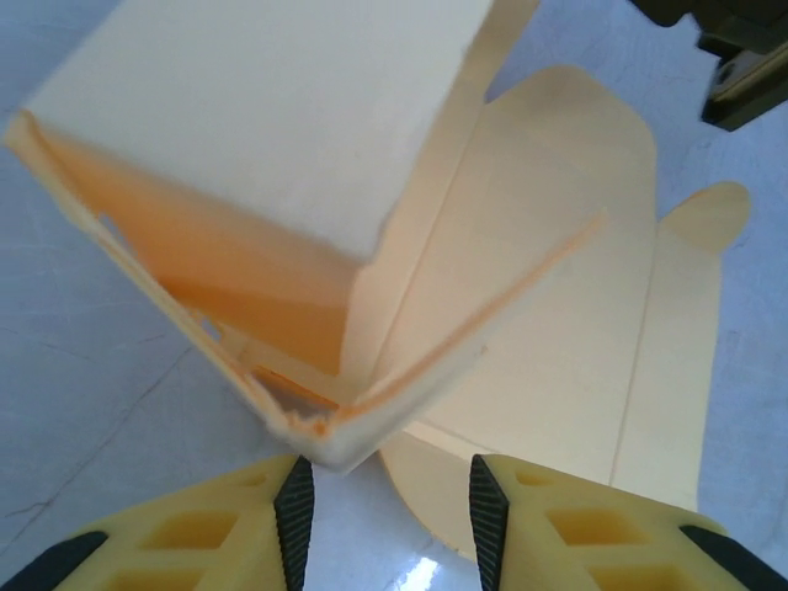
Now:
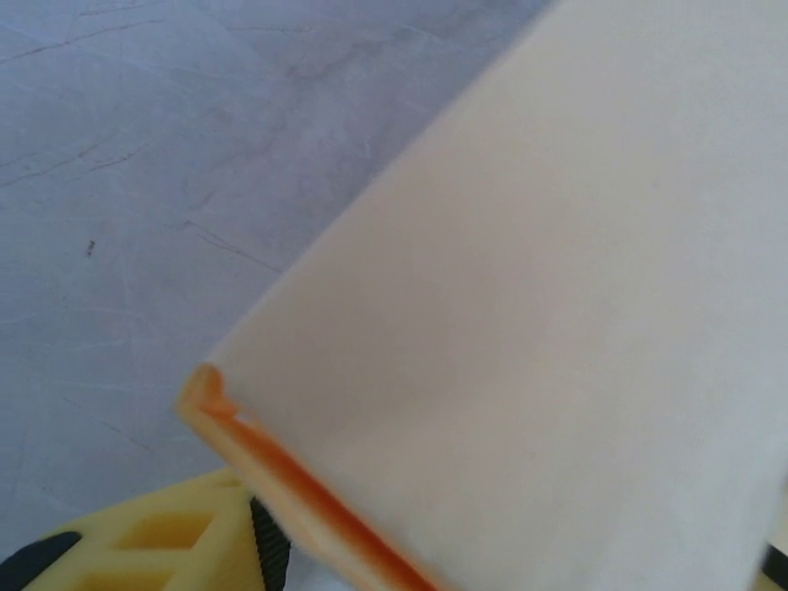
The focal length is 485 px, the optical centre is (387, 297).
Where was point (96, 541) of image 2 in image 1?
on the gripper
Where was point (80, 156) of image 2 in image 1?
out of view
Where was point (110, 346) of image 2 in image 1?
[33, 278]
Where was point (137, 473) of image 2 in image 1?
[83, 381]
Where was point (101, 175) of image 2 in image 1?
out of view
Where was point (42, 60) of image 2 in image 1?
out of view
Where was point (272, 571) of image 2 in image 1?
on the gripper
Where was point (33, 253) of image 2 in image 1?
out of view
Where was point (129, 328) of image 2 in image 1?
[49, 260]
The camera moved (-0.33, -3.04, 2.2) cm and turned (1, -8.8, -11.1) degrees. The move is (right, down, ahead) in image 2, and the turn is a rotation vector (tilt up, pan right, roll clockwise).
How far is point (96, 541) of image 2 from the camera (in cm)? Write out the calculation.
Same point in image 1: it moves with the camera, so can't triangulate
Depth by eye ≈ 6.0 cm
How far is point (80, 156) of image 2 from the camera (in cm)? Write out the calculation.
Same point in image 1: out of view, so can't triangulate
Depth by eye ≈ 12.5 cm
